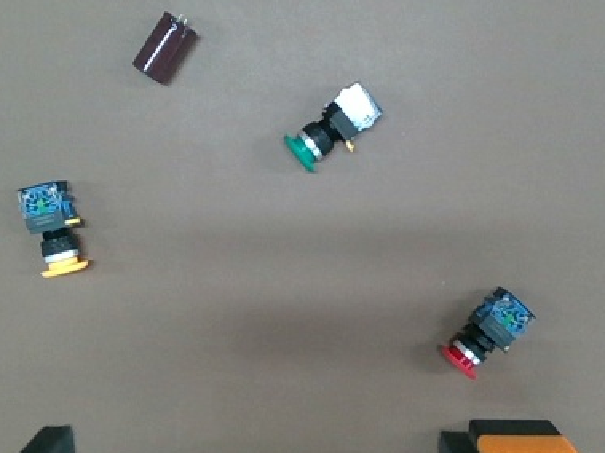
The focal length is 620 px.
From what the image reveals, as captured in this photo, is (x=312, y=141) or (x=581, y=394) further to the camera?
(x=581, y=394)

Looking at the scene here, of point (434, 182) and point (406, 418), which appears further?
point (406, 418)

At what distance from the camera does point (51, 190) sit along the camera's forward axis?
1.682ft

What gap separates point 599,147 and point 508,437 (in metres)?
0.260

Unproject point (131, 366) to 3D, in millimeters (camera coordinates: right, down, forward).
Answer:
(-155, 126, 559)

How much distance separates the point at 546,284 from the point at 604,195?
0.298 feet

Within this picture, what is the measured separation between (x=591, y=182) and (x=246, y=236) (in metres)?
0.300

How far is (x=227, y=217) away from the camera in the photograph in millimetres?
536

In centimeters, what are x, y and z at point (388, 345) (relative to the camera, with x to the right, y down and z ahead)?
(7.7, 10.6, 55.2)

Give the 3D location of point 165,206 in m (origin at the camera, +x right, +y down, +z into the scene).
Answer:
(-0.119, -0.017, 0.535)

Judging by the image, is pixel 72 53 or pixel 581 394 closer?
pixel 72 53

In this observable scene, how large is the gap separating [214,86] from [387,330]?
26.0cm

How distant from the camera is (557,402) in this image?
559mm

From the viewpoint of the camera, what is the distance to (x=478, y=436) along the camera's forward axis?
0.547 meters

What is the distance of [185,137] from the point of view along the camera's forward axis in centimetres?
52.5

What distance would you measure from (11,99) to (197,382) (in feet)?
0.965

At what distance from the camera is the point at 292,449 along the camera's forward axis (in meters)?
0.571

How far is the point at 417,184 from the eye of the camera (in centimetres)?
52.9

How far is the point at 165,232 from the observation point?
53.8 cm

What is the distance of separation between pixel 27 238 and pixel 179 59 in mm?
207

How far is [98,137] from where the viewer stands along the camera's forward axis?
1.724 feet
